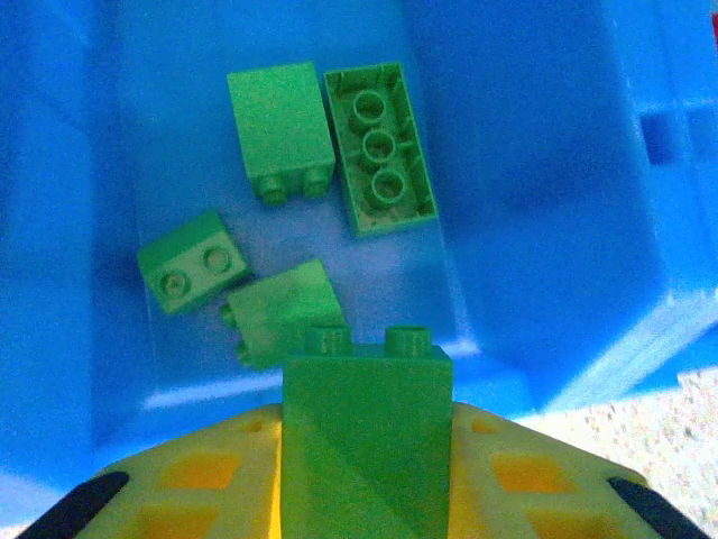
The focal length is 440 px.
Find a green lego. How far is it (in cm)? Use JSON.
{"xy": [365, 407], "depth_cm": 7.9}
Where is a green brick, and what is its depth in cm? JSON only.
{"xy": [193, 263], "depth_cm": 14.7}
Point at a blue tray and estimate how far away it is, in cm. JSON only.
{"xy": [562, 277], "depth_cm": 11.2}
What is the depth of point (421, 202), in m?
0.17
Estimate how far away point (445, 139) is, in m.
0.17
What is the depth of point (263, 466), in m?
0.07
